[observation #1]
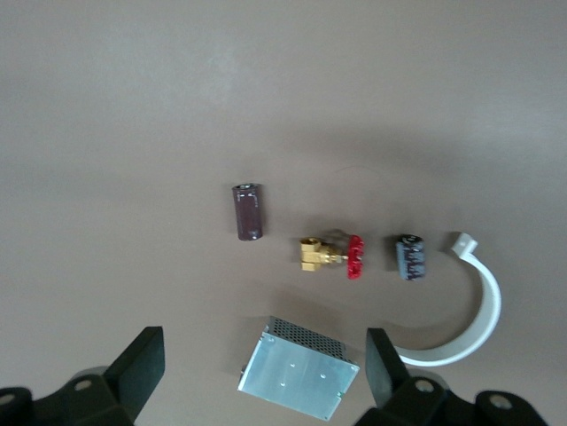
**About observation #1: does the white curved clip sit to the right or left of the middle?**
Right

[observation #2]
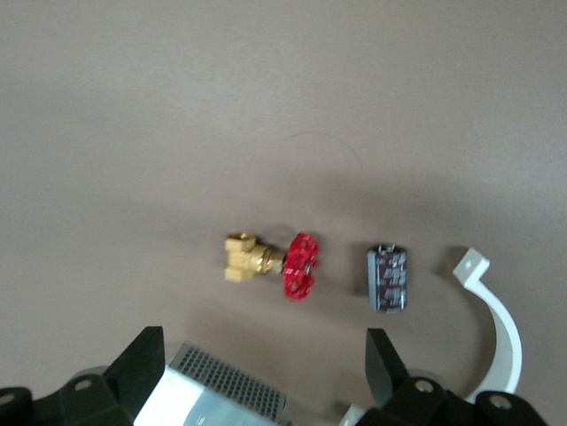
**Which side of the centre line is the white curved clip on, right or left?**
Right

